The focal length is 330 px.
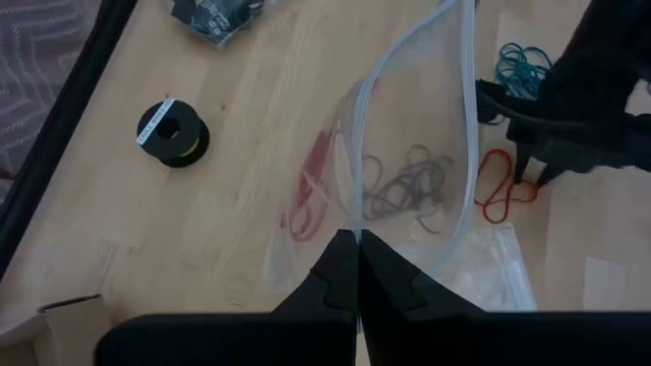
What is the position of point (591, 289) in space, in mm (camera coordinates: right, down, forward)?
(282, 110, 348)

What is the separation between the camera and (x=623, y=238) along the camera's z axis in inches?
14.25

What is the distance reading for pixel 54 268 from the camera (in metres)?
0.344

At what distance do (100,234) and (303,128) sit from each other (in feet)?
0.826

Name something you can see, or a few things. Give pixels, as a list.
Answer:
- clear bag (417, 132)

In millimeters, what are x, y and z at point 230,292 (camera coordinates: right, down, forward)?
(-101, 111, 341)

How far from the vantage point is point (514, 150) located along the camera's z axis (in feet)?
1.266

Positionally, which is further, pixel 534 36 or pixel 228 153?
pixel 534 36

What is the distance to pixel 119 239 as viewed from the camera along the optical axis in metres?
0.353

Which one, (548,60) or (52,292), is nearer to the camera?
(52,292)

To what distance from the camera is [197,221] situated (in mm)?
359

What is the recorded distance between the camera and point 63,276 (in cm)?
34.3

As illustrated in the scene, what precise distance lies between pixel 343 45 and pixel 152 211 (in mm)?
303

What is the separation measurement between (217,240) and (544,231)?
0.360 metres

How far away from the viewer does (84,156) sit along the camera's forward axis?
1.233ft

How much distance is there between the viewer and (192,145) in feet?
1.150

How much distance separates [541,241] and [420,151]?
0.164m
